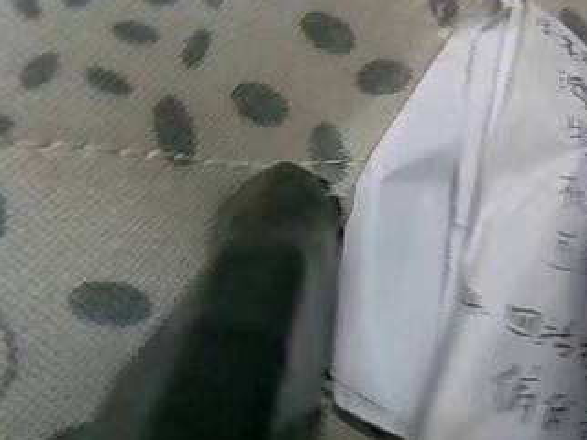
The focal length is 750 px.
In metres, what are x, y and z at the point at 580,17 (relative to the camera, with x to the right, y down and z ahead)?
(0.045, -0.032, 0.111)

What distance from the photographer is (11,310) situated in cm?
7.9

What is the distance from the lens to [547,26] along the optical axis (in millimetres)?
108

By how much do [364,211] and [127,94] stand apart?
0.033m

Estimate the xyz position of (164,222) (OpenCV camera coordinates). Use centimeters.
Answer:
(-1.4, 0.0, 8.6)

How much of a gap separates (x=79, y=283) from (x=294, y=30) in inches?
1.57

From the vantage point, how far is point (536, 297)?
92 mm

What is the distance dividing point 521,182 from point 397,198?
0.058 ft

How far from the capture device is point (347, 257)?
9.7 centimetres

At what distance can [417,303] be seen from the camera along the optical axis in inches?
3.72

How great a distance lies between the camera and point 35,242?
0.081 meters

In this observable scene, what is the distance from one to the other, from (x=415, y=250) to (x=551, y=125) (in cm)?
2.8

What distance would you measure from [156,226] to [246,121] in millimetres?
17

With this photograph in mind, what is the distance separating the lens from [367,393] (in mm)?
92

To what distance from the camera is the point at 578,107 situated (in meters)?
0.106

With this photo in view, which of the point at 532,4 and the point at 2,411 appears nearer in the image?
the point at 2,411

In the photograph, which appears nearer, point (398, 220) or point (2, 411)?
point (2, 411)

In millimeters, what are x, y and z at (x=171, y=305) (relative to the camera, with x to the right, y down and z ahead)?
(-13, 9, 85)

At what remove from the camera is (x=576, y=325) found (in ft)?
0.298
